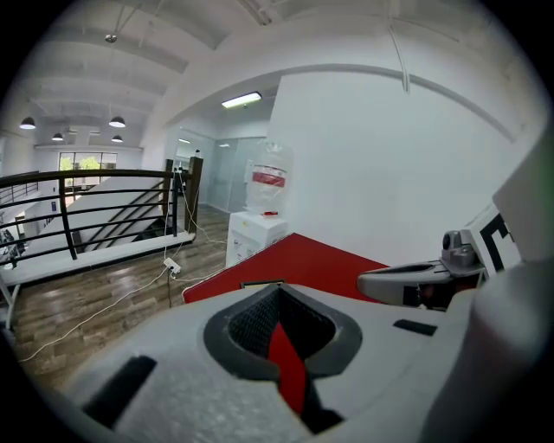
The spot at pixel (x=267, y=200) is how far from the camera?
30 inches
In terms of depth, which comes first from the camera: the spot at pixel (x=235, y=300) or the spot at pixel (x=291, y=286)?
The spot at pixel (x=235, y=300)
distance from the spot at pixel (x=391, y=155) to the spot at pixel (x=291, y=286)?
39 inches
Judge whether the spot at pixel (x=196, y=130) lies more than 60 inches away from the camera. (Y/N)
Y
